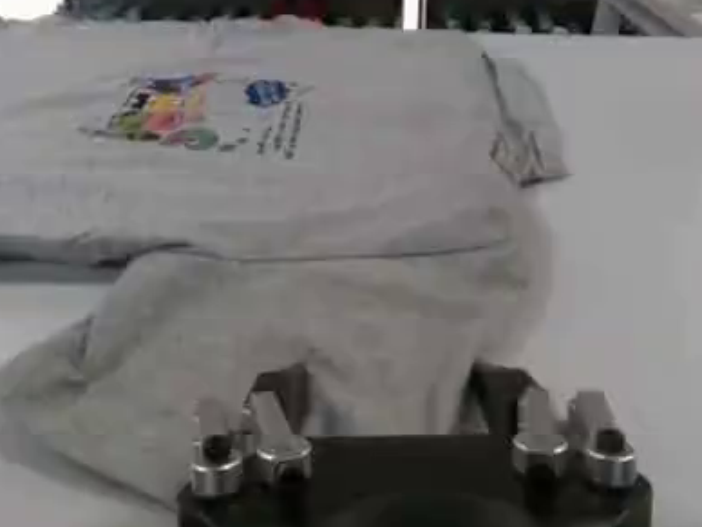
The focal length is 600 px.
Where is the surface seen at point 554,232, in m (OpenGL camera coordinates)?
(0.110, 0.017, -0.319)

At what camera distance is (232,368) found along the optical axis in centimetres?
24.0

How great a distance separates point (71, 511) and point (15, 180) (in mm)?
246

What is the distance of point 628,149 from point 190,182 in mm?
292

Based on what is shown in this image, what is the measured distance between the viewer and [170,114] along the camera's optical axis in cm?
44.9

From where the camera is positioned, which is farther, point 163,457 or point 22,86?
point 22,86

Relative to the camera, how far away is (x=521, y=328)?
10.27 inches

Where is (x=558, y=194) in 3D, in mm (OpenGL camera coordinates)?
(124, 41, -352)

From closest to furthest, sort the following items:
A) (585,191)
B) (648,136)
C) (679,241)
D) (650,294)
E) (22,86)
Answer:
(650,294) → (679,241) → (585,191) → (648,136) → (22,86)

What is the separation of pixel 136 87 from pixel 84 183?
161 millimetres

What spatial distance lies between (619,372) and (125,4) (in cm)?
161.8

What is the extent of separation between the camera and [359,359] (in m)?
0.244

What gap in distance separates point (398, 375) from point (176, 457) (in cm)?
8.7

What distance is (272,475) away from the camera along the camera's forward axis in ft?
0.455

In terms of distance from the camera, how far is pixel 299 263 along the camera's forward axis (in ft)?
0.966

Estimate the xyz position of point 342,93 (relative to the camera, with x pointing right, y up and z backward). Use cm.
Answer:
(-0.6, 13.6, -48.1)

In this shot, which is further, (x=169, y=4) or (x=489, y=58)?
(x=169, y=4)

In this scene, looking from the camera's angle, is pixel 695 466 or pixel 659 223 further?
pixel 659 223

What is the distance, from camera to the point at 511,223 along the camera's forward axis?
0.325m

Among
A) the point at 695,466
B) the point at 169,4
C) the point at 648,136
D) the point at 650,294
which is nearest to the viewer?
the point at 695,466

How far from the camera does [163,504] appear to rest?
199 millimetres

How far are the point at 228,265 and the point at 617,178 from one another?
246 millimetres

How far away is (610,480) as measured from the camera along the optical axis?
131mm
